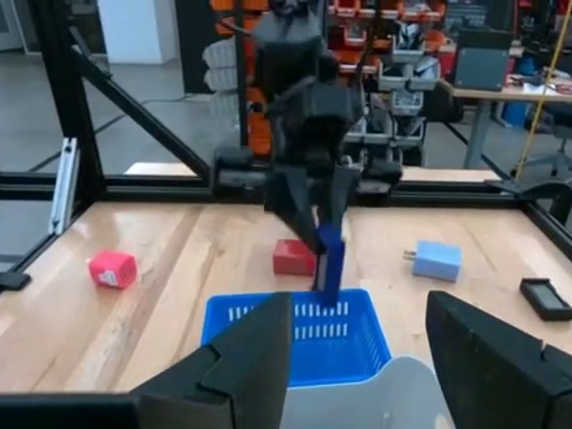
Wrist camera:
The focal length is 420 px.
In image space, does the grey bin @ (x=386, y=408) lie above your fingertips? no
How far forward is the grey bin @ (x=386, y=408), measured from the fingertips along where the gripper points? 15.8cm
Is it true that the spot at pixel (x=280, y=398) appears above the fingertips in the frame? no
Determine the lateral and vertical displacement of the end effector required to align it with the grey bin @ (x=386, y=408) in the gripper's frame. 4.2cm right, 18.0cm down
